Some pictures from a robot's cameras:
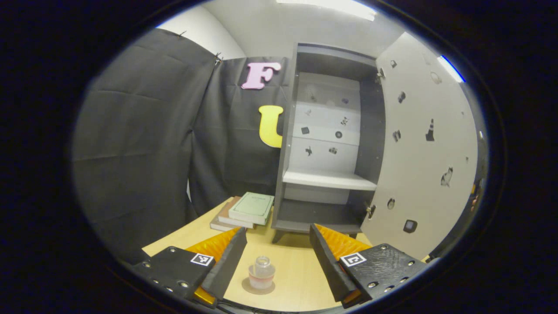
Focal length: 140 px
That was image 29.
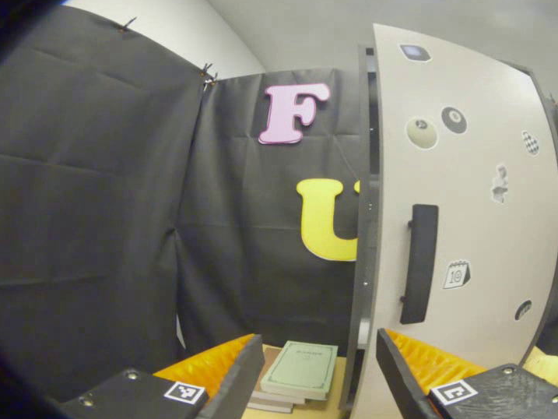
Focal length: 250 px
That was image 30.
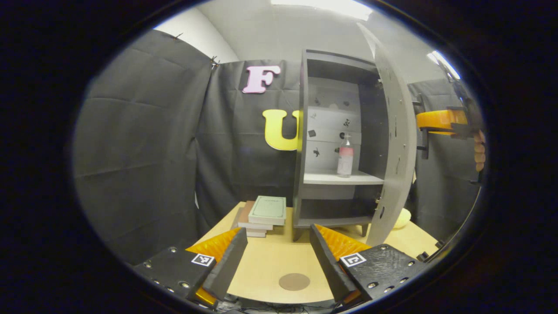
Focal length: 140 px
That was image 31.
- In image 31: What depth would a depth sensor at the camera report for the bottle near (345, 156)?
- 53.2 centimeters
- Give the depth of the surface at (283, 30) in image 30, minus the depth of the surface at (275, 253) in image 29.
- 162.9 centimeters
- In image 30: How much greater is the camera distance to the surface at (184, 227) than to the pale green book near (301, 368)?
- 44.8 centimeters
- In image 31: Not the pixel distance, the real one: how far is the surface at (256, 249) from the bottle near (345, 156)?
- 58.6 centimeters
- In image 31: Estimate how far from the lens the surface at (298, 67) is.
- 97.0 centimeters
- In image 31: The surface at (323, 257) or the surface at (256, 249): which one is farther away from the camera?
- the surface at (256, 249)
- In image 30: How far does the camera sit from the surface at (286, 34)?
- 214.4 centimeters
